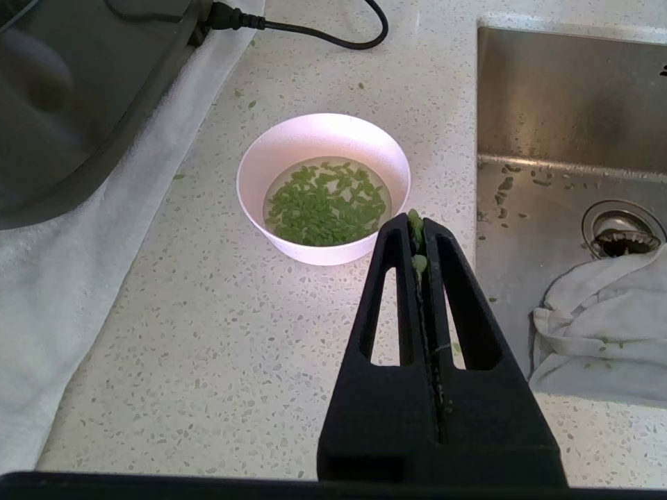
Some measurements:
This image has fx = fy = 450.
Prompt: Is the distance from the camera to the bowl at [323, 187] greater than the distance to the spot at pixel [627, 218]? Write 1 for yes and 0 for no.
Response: 0

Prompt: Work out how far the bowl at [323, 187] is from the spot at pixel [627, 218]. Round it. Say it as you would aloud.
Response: thirty-seven centimetres

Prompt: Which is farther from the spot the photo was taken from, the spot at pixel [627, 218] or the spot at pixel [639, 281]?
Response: the spot at pixel [627, 218]

